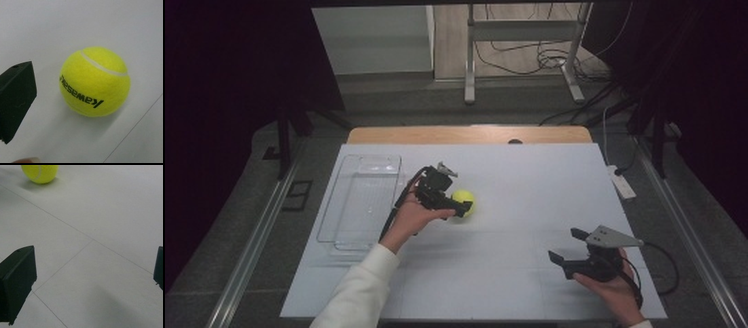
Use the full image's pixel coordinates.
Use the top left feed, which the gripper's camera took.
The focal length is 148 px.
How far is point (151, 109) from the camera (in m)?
0.172
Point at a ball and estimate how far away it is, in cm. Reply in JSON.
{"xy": [94, 82], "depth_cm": 11.1}
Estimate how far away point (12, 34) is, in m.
0.189
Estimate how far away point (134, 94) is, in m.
0.176
